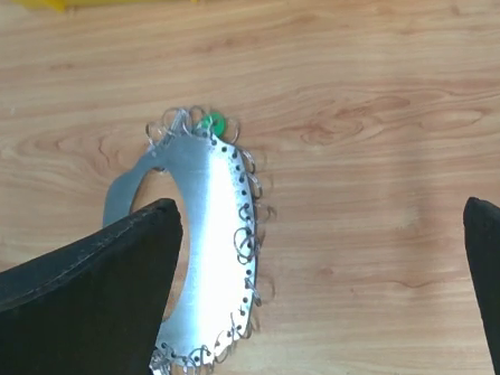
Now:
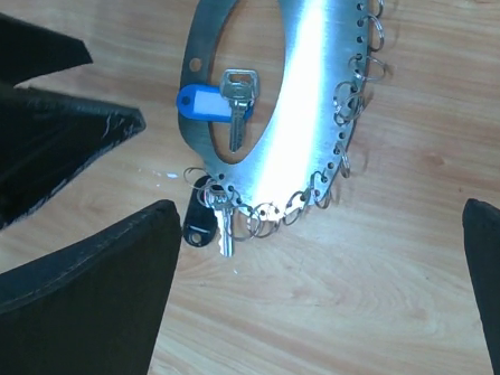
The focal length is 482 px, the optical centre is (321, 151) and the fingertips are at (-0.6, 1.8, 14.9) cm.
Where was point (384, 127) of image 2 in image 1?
[280, 256]
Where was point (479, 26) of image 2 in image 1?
[329, 161]
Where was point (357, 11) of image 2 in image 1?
[237, 172]
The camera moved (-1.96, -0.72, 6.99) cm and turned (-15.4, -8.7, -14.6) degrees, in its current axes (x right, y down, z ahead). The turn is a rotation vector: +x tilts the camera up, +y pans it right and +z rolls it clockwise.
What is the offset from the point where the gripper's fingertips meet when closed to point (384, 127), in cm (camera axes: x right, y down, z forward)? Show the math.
Same point in image 1: (280, 256)
Lens distortion: small
With the camera's turn undone = (280, 256) rotated by (15.4, 8.7, 14.6) degrees = (345, 122)
Disparity in x = 345 - 384 = -39 px
Pixels from centre = 345 - 321 = 24 px
Depth = (focal length * move right - pixels from centre * move ahead) / disparity = (482 * (-1.96) - 24 * 6.99) / (-39) = (-944.72 - 167.76) / (-39) = -1112.48 / (-39) = 28.5 cm
Right of the camera = (x - centre x) * depth / focal length = (384 - 321) * 28.5 / 482 = 3.7 cm
Down from the camera = (y - centre y) * depth / focal length = (127 - 151) * 28.5 / 482 = -1.4 cm
From the fingertips = (right, down, depth) - fingertips = (3.7, -1.4, 28.5) - (-0.6, 1.8, 14.9) = (4.3, -3.2, 13.6) cm
Would the fingertips close on that exact spot? no
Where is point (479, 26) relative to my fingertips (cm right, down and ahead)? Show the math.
Same point in image 1: (329, 161)
Lens distortion: small
With the camera's turn undone = (329, 161) rotated by (15.4, 8.7, 14.6) degrees = (418, 41)
Disparity in x = 418 - 479 = -61 px
Pixels from centre = 418 - 321 = 97 px
Depth = (focal length * move right - pixels from centre * move ahead) / disparity = (482 * (-1.96) - 97 * 6.99) / (-61) = (-944.72 - 678.03) / (-61) = -1622.75 / (-61) = 26.6 cm
Right of the camera = (x - centre x) * depth / focal length = (479 - 321) * 26.6 / 482 = 8.7 cm
Down from the camera = (y - centre y) * depth / focal length = (26 - 151) * 26.6 / 482 = -6.9 cm
From the fingertips = (right, down, depth) - fingertips = (8.7, -6.9, 26.6) - (-0.6, 1.8, 14.9) = (9.3, -8.7, 11.7) cm
Would the fingertips close on that exact spot? no
